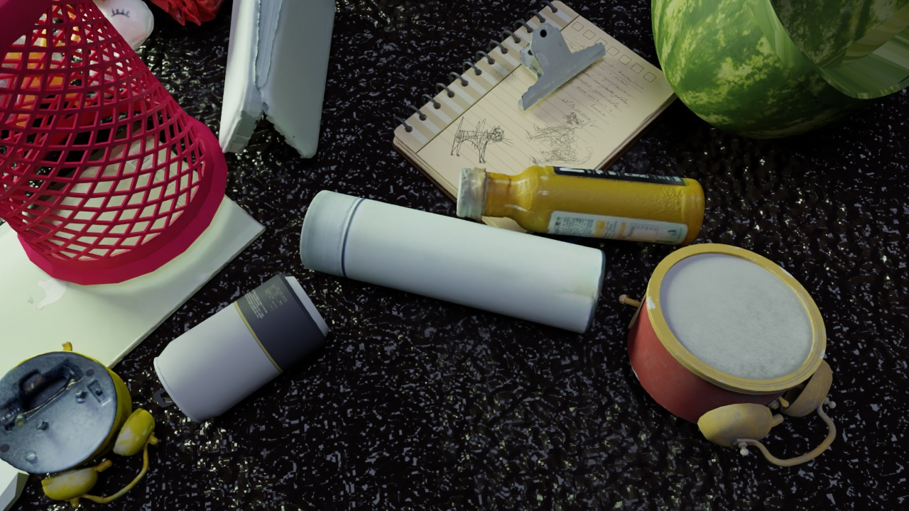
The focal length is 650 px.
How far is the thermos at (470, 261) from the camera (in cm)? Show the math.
Edge pixels: (303, 224), (599, 294)
Real size parallel to the image plane ≈ 23.8 cm
Size in pixels = √((599 - 303)² + (294 - 224)²) = 304 px
Distance = focal length × real size / size in pixels = 650 × 23.8 / 304 = 50.9 cm
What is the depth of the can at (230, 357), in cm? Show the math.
Edge pixels: (168, 395), (310, 300)
Real size parallel to the image plane ≈ 12.7 cm
Size in pixels = √((310 - 168)² + (395 - 300)²) = 171 px
Distance = focal length × real size / size in pixels = 650 × 12.7 / 171 = 48.3 cm
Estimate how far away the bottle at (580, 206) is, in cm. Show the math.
Edge pixels: (458, 192), (704, 214)
Real size parallel to the image plane ≈ 19.4 cm
Size in pixels = √((704 - 458)² + (214 - 192)²) = 247 px
Distance = focal length × real size / size in pixels = 650 × 19.4 / 247 = 51.1 cm
